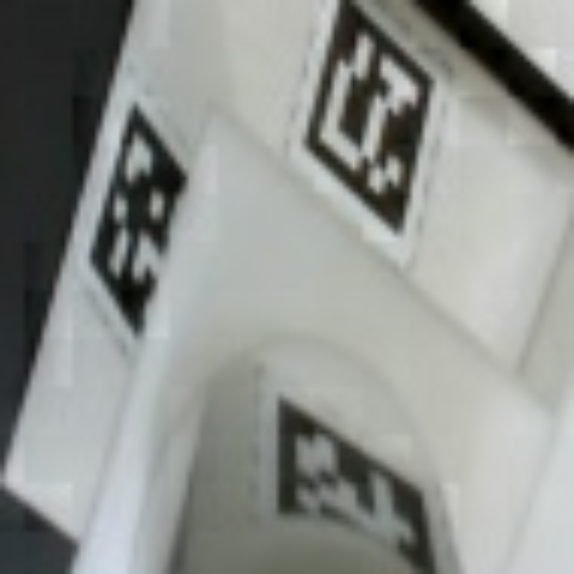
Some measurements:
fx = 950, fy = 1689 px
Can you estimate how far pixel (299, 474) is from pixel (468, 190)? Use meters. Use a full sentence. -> As the crow flies, pixel (468, 190) to pixel (299, 474) is 0.077 meters.
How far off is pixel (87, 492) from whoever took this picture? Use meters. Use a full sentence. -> The z-distance from the camera to pixel (87, 492) is 0.195 meters.
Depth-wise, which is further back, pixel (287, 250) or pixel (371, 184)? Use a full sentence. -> Given pixel (287, 250) and pixel (371, 184), the farther one from the lens is pixel (371, 184).
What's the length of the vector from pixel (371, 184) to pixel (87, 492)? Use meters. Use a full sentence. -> The straight-line distance between pixel (371, 184) and pixel (87, 492) is 0.069 meters.
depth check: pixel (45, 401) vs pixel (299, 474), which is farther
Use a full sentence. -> Comparing pixel (45, 401) with pixel (299, 474), the object at greater depth is pixel (45, 401).
